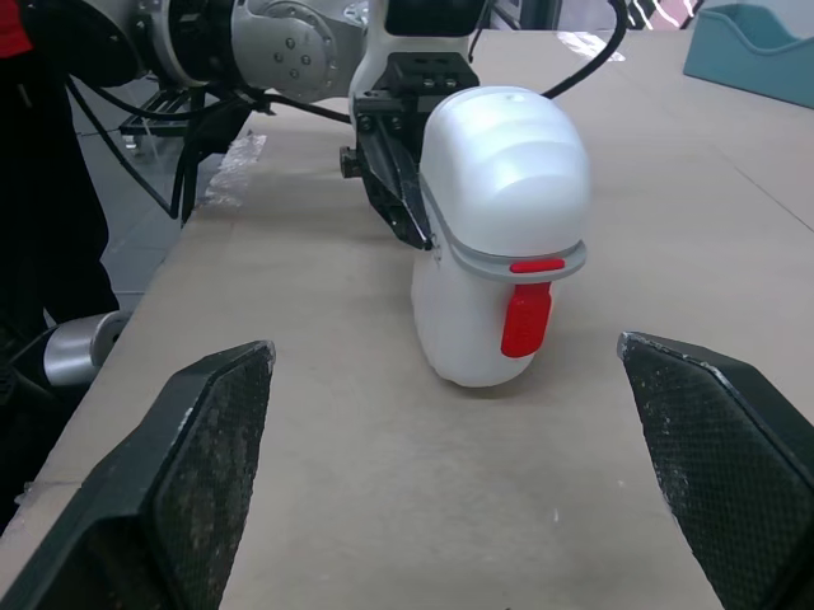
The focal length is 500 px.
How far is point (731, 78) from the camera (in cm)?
52.6
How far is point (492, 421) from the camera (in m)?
0.184
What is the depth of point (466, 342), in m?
0.179
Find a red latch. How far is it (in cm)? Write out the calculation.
Pixel: (525, 317)
Edges: (506, 316), (547, 322)
Apparent size = √((547 − 506)² + (322 − 316)²) = 41 px
Real size ≈ 1.4 cm
Distance = focal length × real size / apparent size = 500 × 1.4 / 41 = 17.1 cm
